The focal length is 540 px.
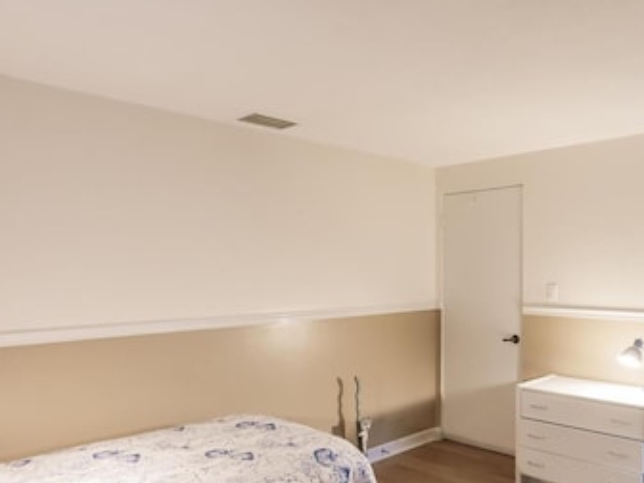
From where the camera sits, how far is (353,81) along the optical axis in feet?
8.40

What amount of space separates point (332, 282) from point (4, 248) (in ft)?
6.03

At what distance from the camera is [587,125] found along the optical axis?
121 inches

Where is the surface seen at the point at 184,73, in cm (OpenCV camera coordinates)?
(-57, -72, 261)

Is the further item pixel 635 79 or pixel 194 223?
pixel 194 223

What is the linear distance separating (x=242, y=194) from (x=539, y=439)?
2.35 metres

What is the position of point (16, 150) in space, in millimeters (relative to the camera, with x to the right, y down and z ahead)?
(-1329, -384, 2776)

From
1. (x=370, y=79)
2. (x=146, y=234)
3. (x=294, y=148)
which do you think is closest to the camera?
(x=370, y=79)

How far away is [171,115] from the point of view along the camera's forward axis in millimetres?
3205

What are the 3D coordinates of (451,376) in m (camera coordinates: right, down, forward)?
(1.07, 1.12, 4.23)

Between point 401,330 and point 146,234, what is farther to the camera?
point 401,330

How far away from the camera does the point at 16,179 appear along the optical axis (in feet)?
9.07

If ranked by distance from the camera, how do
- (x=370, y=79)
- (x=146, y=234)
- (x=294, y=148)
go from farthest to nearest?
1. (x=294, y=148)
2. (x=146, y=234)
3. (x=370, y=79)

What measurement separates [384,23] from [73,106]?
1682 mm

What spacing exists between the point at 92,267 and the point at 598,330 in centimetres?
299

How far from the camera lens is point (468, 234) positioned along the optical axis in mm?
4197

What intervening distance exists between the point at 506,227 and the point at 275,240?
1.72 metres

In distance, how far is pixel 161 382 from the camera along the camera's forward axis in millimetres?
3022

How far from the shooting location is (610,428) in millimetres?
2696

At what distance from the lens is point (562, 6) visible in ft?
5.71

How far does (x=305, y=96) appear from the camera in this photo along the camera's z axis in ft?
9.24

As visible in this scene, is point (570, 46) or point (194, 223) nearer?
point (570, 46)

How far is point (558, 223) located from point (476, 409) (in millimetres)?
1587
